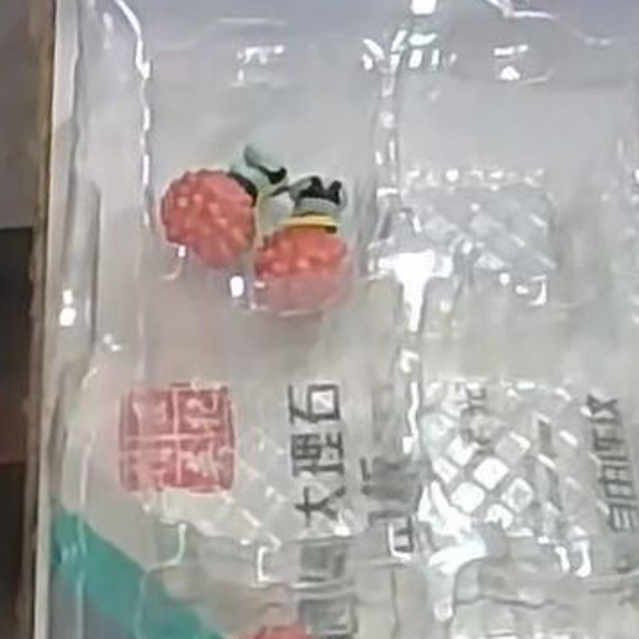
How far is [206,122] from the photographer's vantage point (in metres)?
0.291

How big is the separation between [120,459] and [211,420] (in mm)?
20

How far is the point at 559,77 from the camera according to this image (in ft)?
0.986

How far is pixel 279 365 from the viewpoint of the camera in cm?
26.6

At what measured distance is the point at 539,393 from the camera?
0.879 feet

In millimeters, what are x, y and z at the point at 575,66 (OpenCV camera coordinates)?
(59, -58, 302)

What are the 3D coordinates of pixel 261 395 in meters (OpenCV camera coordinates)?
(-0.012, 0.015, 0.264)

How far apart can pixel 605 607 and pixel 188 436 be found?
86 mm

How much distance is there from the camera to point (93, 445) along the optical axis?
0.258 metres

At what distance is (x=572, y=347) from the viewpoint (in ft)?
0.893

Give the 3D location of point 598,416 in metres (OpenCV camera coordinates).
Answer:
(0.056, 0.020, 0.268)

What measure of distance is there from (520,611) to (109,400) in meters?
0.089

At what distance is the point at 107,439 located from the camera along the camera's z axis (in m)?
0.259

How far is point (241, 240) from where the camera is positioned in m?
0.263

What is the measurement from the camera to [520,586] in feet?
0.817

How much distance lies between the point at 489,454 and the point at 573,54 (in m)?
0.100

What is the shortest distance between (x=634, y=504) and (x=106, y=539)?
10.3cm
